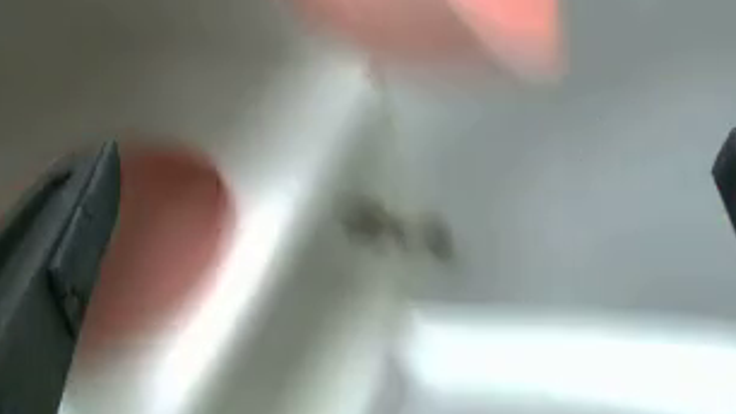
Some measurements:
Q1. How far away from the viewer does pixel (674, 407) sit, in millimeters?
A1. Somewhere near 840 millimeters.

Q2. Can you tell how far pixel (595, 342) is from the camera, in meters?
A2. Roughly 0.904 meters from the viewpoint.

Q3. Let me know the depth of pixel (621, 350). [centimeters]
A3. Approximately 90.2 centimeters.

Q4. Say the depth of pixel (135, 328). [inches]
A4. About 18.2 inches from the camera.

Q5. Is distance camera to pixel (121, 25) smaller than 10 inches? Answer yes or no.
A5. No.

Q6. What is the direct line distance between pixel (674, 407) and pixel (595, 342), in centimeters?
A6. roughly 10.9 centimeters

